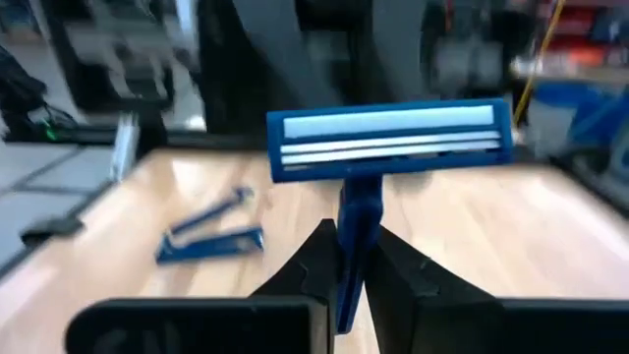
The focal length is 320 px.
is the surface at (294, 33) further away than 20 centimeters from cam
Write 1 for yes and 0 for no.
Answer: 0
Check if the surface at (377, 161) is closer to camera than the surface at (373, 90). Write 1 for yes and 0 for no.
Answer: 1
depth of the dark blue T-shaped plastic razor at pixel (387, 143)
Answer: approximately 6.0 centimeters
